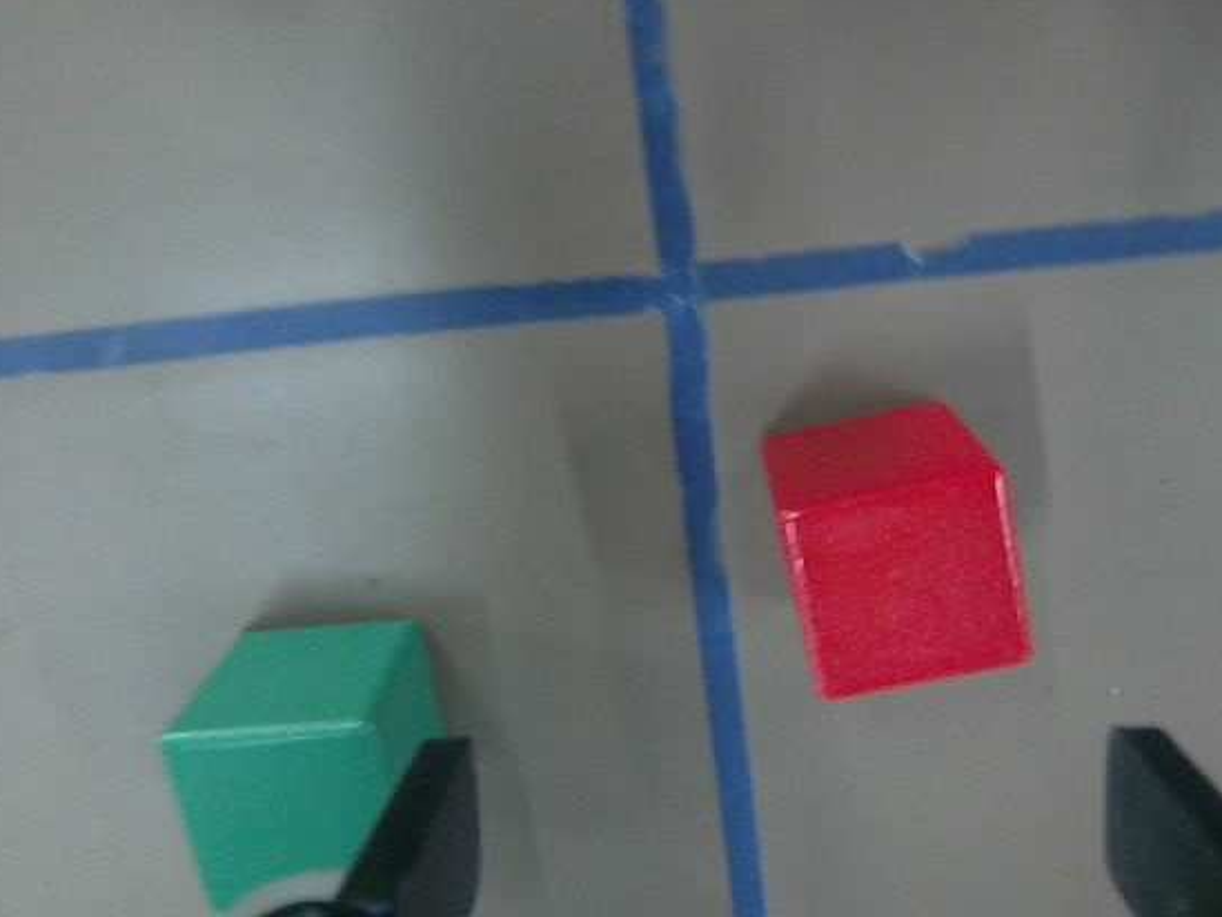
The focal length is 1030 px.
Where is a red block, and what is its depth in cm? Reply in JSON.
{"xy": [891, 499], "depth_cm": 21.9}
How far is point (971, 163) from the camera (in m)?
0.254
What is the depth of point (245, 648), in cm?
26.7
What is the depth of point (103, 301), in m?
0.255
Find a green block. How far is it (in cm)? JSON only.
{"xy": [288, 751], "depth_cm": 23.1}
